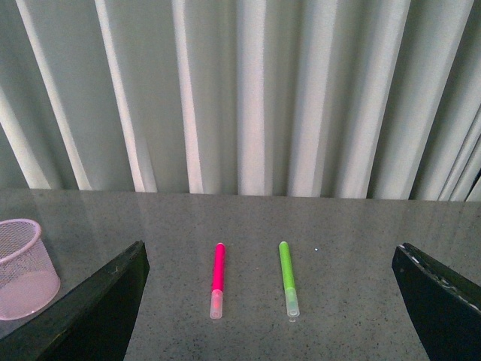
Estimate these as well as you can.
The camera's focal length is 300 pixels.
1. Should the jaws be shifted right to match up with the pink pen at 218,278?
nope
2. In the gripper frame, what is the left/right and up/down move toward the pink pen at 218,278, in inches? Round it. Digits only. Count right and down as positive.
-2, 10
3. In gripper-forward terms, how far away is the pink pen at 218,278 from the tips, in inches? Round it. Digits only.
9
